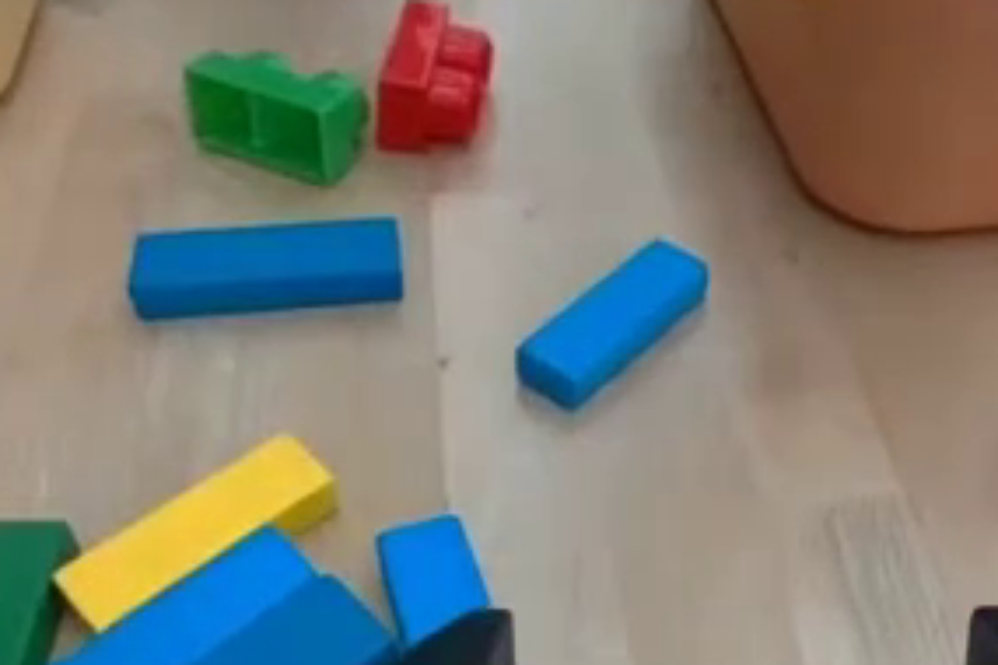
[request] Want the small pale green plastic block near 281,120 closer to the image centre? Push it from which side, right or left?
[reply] left
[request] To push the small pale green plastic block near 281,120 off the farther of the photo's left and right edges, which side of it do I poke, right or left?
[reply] left
